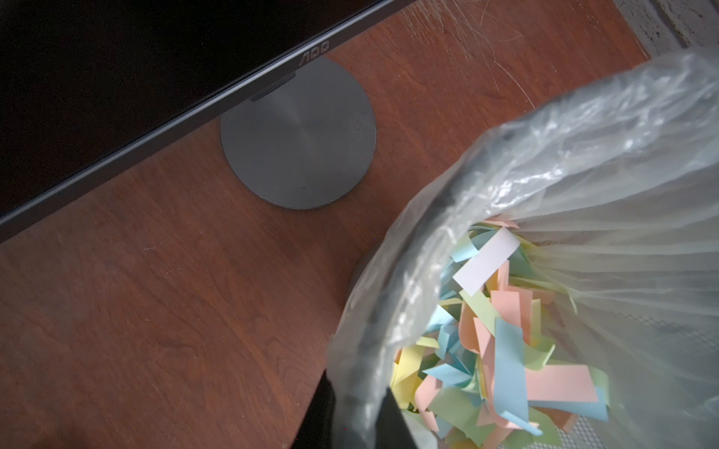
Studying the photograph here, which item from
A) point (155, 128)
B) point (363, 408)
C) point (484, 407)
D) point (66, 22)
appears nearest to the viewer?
point (363, 408)

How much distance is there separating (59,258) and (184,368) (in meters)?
0.177

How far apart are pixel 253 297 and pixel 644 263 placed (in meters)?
0.327

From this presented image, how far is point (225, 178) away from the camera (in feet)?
1.005

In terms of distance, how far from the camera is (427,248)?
0.228 ft

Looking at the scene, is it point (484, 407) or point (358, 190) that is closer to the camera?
point (484, 407)

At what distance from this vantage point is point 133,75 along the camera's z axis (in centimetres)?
11.8

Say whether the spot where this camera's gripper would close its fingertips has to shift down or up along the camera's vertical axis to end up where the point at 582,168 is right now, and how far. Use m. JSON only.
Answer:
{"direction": "up", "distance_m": 0.070}

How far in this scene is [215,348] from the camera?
0.953ft

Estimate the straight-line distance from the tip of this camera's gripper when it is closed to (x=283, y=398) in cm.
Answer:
25.9

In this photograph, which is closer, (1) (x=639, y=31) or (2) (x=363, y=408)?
(2) (x=363, y=408)

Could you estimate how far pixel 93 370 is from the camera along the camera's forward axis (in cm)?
27.2

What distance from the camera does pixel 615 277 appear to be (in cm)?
14.7

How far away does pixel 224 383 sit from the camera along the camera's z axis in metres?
0.289

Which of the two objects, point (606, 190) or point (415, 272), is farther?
point (606, 190)

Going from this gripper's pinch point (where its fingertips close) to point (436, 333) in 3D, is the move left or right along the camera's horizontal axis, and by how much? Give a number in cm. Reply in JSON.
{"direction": "right", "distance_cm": 6.2}

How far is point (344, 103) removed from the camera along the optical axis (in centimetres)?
32.7

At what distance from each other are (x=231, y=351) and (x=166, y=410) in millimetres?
87

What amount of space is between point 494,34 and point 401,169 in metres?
0.242

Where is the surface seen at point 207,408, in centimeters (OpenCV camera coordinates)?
(-16.9, 19.3, 28.5)

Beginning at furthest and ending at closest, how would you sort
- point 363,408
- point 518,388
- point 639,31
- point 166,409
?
point 639,31, point 166,409, point 518,388, point 363,408

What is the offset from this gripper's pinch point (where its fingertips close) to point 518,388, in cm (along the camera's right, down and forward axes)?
(10.1, 4.3, 6.0)

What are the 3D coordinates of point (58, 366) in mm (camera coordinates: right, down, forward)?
(-320, 139, 268)

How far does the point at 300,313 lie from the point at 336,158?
18.6 centimetres

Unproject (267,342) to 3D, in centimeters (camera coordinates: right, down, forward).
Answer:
(-10.6, 12.8, 29.9)

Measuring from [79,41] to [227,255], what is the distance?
224mm

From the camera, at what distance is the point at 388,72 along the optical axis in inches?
13.56
